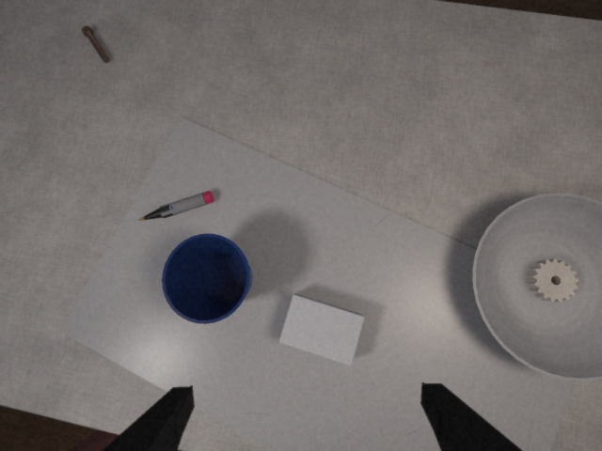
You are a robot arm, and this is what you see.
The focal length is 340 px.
Checking the bolt at pixel <95, 43> against the box at pixel <322, 329>, the farther from the camera turns out to be the bolt.
The distance from the camera to the bowl at pixel <530, 318> is 36.0 centimeters.
In this image, the depth of the cup at pixel <206, 278> is roughly 38.6 centimeters.
The straight-line distance between the gear at pixel <551, 280> and the box at pixel <322, 329> is 25.0 centimeters.
